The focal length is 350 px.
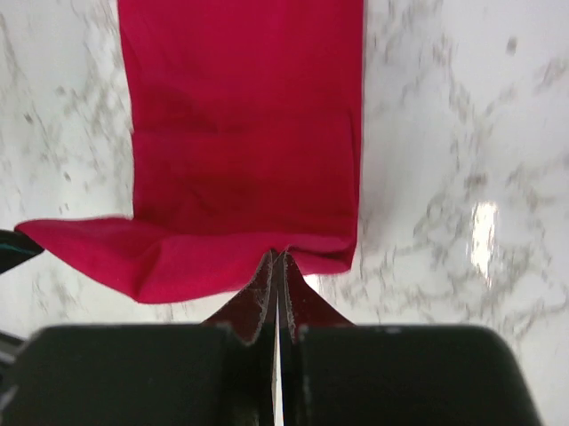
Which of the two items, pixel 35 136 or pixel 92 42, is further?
pixel 35 136

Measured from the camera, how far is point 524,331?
0.223 metres

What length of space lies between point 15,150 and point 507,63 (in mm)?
500

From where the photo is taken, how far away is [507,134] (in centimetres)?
21.5

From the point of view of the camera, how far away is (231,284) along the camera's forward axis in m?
0.222

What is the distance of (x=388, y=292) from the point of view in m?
0.256

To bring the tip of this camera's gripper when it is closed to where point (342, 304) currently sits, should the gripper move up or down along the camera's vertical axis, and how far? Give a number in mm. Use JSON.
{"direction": "down", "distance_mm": 50}

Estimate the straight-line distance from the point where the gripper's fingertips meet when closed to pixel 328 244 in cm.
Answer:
9.4

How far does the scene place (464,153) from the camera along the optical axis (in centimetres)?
22.5

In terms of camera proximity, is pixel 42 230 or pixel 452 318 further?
pixel 452 318

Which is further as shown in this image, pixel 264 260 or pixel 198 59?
pixel 198 59

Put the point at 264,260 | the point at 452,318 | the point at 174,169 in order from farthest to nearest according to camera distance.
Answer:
the point at 174,169, the point at 452,318, the point at 264,260

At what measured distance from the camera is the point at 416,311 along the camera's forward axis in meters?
0.249

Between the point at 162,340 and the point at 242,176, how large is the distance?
253 mm

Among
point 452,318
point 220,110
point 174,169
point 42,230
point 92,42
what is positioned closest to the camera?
point 42,230

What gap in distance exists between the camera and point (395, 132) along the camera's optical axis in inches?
9.48

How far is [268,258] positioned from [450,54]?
0.186m

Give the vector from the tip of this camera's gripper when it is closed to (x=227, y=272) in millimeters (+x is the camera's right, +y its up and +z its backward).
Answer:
(-33, -16, -68)

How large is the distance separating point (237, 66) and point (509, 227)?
0.229m

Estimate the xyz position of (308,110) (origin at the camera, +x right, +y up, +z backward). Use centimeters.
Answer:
(1.9, 7.7, -25.9)

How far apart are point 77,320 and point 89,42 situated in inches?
12.12

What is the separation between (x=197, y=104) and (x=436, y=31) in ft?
0.616

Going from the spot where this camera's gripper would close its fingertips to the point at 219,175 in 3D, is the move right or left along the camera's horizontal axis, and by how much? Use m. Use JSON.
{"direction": "left", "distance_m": 0.051}

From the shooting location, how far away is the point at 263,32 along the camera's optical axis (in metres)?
0.263

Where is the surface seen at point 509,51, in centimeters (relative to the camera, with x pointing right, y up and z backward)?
(13.8, 9.9, -21.0)

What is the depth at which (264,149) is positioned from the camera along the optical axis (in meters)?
0.272

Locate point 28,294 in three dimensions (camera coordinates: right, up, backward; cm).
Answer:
(-32.3, -10.2, -43.6)
